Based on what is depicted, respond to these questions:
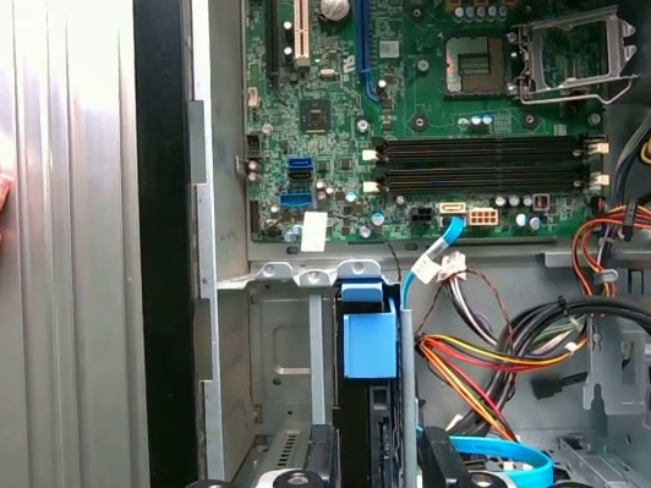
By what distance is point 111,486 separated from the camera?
36.5cm

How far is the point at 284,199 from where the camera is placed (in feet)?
1.097

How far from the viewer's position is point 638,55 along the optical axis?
11.51 inches

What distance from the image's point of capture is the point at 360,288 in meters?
0.188

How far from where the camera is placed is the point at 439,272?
33.1 cm

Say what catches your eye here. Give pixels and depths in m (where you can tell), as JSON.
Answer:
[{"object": "disk", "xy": [368, 367], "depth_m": 0.192}, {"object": "motherboard", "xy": [446, 85], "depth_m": 0.327}, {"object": "flat blue cable", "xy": [427, 262]}]

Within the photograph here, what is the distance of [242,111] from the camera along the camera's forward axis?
0.340m

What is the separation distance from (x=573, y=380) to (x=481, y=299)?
86mm

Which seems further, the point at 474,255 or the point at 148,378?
the point at 474,255

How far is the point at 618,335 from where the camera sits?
0.277 m

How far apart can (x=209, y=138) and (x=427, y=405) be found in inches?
9.85

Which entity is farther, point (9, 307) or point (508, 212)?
point (9, 307)

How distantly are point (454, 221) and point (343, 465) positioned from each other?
15.4 centimetres

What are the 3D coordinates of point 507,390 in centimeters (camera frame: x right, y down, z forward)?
(10.7, 8.6, 27.6)

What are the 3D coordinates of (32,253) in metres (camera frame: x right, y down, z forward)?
(-0.220, 0.008, 0.371)

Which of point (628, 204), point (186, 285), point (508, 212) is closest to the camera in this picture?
point (186, 285)

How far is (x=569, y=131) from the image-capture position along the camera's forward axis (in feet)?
1.057

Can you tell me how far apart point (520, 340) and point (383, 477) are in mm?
135
